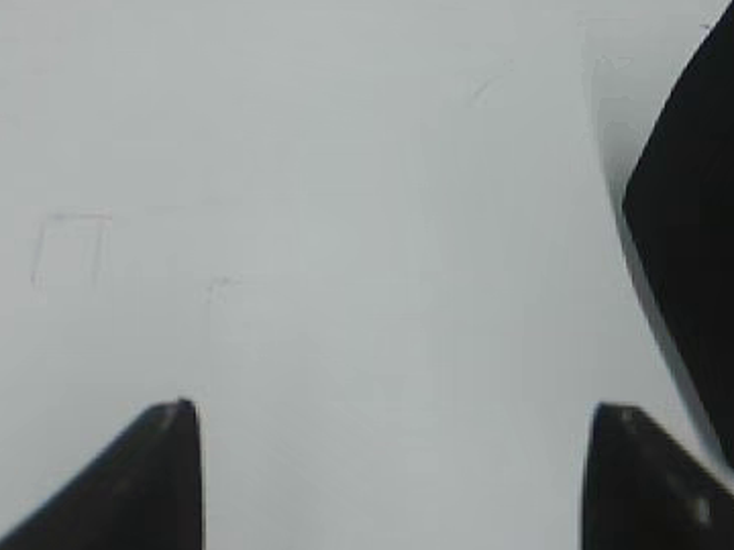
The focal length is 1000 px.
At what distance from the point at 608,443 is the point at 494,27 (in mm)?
504

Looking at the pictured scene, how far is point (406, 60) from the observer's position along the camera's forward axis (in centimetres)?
56.1

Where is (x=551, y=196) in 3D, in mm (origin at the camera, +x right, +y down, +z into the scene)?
(93, -39, 499)

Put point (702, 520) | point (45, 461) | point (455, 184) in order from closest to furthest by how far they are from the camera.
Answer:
point (702, 520) < point (45, 461) < point (455, 184)

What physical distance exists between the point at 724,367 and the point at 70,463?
10.17 inches

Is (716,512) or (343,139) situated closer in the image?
(716,512)

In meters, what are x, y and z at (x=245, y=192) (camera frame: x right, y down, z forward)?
(-0.060, -0.041, 0.491)

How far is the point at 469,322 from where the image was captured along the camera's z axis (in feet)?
1.47

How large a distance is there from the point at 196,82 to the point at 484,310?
209mm

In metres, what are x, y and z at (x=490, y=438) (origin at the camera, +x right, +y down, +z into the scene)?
(0.050, 0.066, 0.412)

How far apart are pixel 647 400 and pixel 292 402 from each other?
149mm

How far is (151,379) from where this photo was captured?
42.3cm

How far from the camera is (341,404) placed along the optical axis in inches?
16.50

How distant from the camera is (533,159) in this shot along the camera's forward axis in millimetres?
515

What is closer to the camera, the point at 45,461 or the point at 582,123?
the point at 45,461

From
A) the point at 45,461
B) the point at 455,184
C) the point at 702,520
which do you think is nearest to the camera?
the point at 702,520

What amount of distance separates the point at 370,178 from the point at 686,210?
0.16 metres

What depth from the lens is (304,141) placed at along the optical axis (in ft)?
1.69

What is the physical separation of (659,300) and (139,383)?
0.23 meters

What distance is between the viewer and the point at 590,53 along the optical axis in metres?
0.57

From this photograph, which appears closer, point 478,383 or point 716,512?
point 716,512

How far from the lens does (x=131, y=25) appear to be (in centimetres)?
56.9

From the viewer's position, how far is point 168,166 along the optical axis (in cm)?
50.1
